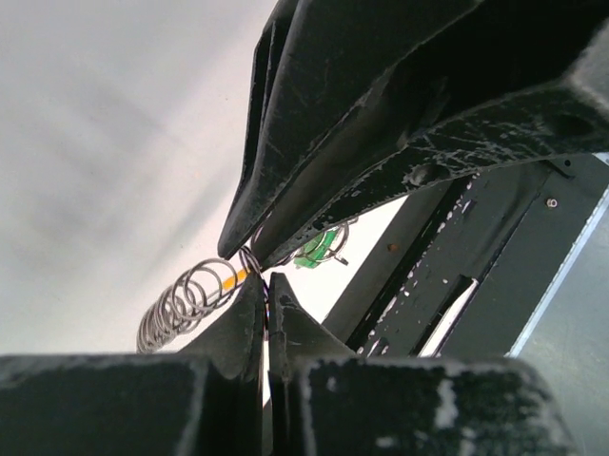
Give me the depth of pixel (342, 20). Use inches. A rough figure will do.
~3 inches.
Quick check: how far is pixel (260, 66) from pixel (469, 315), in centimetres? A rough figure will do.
~32 centimetres.
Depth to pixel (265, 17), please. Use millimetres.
~362 millimetres.
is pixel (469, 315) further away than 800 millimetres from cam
No.
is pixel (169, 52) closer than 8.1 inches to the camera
No.
